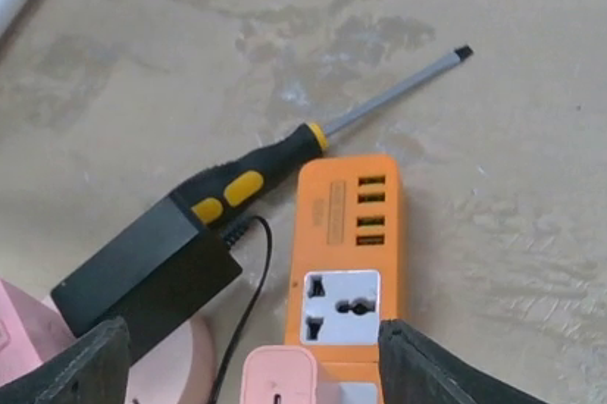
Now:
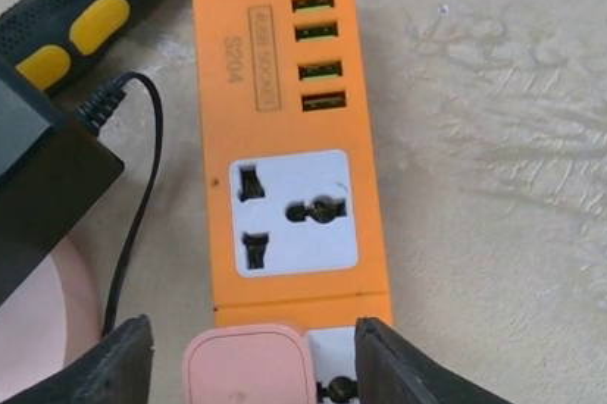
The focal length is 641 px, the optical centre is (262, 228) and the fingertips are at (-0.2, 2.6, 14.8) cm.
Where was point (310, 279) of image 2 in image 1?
[346, 349]
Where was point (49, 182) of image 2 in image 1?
[193, 268]
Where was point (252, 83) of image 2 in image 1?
[326, 226]
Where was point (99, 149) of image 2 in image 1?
[226, 254]
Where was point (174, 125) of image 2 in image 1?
[282, 254]
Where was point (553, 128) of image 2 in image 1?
[545, 275]
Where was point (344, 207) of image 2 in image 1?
[374, 306]
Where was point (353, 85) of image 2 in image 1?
[390, 231]
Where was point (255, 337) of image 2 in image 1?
[288, 352]
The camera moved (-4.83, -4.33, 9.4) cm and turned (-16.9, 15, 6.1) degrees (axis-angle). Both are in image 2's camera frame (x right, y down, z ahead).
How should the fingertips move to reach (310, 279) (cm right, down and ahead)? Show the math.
Match in image 1: (346, 349)
Lens distortion: small
Corrected for the turn = (346, 349) rotated by (16.9, -15, -6.1) degrees = (178, 157)
Parallax in x = 178 - 310 = -132 px
Pixels from centre = 178 - 262 = -84 px
Depth = (focal length * move right - pixels from centre * move ahead) / parallax = (641 * (-4.83) - (-84) * 9.4) / (-132) = (-3096.03 - (-789.6)) / (-132) = -2306.43 / (-132) = 17.5 cm
Right of the camera = (x - centre x) * depth / focal length = (310 - 262) * 17.5 / 641 = 1.3 cm
Down from the camera = (y - centre y) * depth / focal length = (279 - 228) * 17.5 / 641 = 1.4 cm
Offset = (right, down, depth) - fingertips = (1.3, 1.4, 17.5) - (-0.2, 2.6, 14.8) = (1.5, -1.2, 2.7) cm
Is that point where the fingertips would close? no
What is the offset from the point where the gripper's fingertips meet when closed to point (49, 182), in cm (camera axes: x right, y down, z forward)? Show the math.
Match in image 1: (193, 268)
Lens distortion: small
Corrected for the turn = (193, 268) rotated by (16.9, -15, -6.1) degrees = (4, 89)
Parallax in y = 89 - 182 = -93 px
Pixels from centre = 89 - 228 = -139 px
Depth = (focal length * move down - pixels from centre * move ahead) / parallax = (641 * (-4.33) - (-139) * 9.4) / (-93) = (-2775.53 - (-1306.6)) / (-93) = -1468.93 / (-93) = 15.8 cm
Right of the camera = (x - centre x) * depth / focal length = (49 - 262) * 15.8 / 641 = -5.3 cm
Down from the camera = (y - centre y) * depth / focal length = (182 - 228) * 15.8 / 641 = -1.1 cm
Offset = (right, down, depth) - fingertips = (-5.3, -1.1, 15.8) - (-0.2, 2.6, 14.8) = (-5.1, -3.7, 1.0) cm
Is that point where the fingertips would close? no
